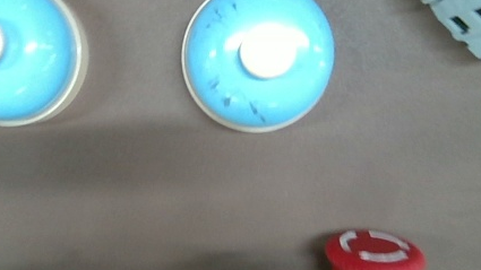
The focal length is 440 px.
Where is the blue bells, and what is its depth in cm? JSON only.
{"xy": [259, 55], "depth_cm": 15.8}
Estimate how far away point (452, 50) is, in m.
0.190
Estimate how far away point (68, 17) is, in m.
0.187
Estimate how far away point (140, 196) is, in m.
0.202
